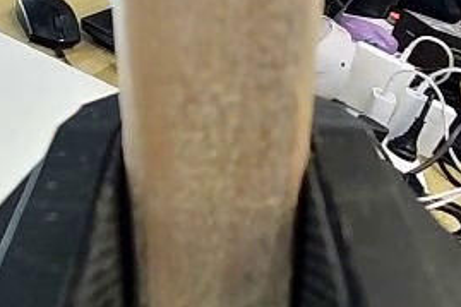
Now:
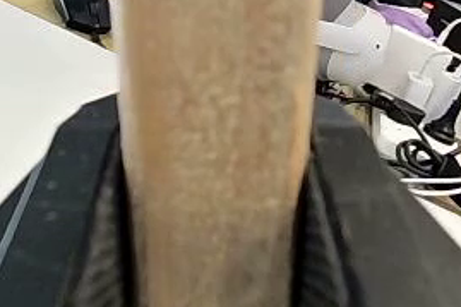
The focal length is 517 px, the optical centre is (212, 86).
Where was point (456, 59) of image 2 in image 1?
[418, 76]
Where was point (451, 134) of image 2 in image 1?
[413, 151]
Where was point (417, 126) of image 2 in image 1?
[381, 143]
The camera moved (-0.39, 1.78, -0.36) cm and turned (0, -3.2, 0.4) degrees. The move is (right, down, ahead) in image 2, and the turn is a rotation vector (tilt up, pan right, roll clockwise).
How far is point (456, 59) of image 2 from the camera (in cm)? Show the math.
Match in image 1: (418, 76)
Lens distortion: small
Without the rotation = (418, 76) rotated by (0, 3.2, -0.4) degrees = (452, 74)
Parallax in y = 74 − 59 = 15 px
Pixels from centre = 74 − 86 = -12 px
Depth = (focal length × move down − pixels from centre × move ahead) / parallax = (517 × 1.78 − (-12) × (-0.36)) / 15 = (920.26 − 4.32) / 15 = 915.94 / 15 = 61.1 cm
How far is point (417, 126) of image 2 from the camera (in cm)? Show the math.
Match in image 1: (381, 143)
Lens distortion: small
Without the rotation = (381, 143) rotated by (0, 3.2, -0.4) degrees = (414, 143)
Parallax in y = 143 − 126 = 17 px
Pixels from centre = 143 − 86 = 57 px
Depth = (focal length × move down − pixels from centre × move ahead) / parallax = (517 × 1.78 − 57 × (-0.36)) / 17 = (920.26 − (-20.52)) / 17 = 940.78 / 17 = 55.3 cm
